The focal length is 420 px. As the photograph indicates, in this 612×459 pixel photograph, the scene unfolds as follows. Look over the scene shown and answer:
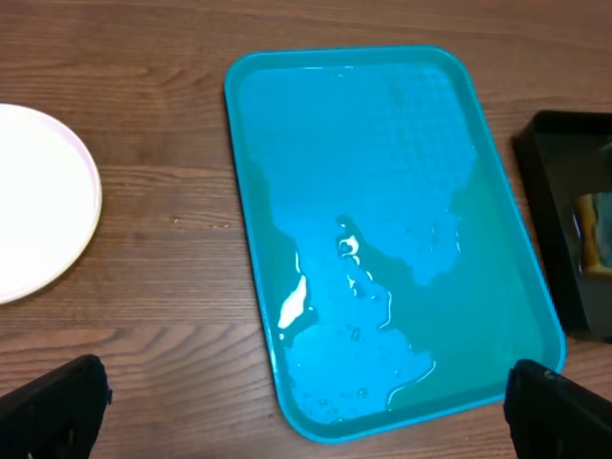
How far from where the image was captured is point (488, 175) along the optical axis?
1.592 ft

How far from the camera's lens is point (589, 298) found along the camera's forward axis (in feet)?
1.50

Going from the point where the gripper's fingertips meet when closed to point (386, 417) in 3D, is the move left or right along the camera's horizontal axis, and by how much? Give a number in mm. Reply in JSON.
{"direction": "right", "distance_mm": 75}

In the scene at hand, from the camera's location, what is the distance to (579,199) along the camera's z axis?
485mm

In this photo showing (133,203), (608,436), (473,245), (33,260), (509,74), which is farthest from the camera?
(509,74)

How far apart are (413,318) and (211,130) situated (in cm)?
28.7

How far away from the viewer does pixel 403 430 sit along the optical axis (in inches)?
15.01

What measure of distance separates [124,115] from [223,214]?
151 millimetres

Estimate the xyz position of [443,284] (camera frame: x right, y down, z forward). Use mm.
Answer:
(143, 58, 432)

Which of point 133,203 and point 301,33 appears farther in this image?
point 301,33

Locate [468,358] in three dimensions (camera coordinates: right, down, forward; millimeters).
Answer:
(163, 129, 412)

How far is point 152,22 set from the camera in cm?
47.5

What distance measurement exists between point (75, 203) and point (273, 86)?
0.796 ft

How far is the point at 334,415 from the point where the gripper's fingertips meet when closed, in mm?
308

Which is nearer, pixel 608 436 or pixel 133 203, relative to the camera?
pixel 608 436

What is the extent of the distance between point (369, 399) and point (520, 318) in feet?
0.62

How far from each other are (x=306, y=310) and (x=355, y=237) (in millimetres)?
92

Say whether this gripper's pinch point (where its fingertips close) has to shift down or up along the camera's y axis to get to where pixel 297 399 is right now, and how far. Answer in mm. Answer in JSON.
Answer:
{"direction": "down", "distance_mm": 119}

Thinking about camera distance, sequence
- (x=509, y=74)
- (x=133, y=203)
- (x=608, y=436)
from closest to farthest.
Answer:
(x=608, y=436), (x=133, y=203), (x=509, y=74)

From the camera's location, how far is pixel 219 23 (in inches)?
19.37

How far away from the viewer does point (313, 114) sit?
471 millimetres

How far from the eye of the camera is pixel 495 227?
1.530ft

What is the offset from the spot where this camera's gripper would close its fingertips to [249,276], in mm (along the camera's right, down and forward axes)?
(-54, 11, 306)

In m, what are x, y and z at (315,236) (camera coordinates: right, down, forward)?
(0.010, 0.007, 0.424)

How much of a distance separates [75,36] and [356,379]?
467 mm

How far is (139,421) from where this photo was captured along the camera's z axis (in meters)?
0.34

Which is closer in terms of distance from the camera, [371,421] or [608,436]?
[608,436]
